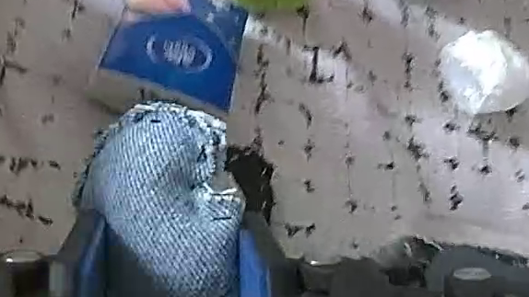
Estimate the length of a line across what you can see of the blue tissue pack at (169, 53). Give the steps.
Actual span ≈ 5.0 cm
Edges: (111, 34), (235, 75)
Apparent span = √((235 - 111)² + (75 - 34)²) = 131 px
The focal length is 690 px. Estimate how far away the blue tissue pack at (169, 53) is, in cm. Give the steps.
Depth = focal length × actual span / apparent span = 690 × 5.0 / 131 = 26.3 cm
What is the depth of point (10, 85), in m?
0.257
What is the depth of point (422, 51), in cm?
34.9
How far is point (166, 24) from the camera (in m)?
0.269
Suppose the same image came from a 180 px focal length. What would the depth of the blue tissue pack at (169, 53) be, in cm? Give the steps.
Depth = focal length × actual span / apparent span = 180 × 5.0 / 131 = 6.9 cm
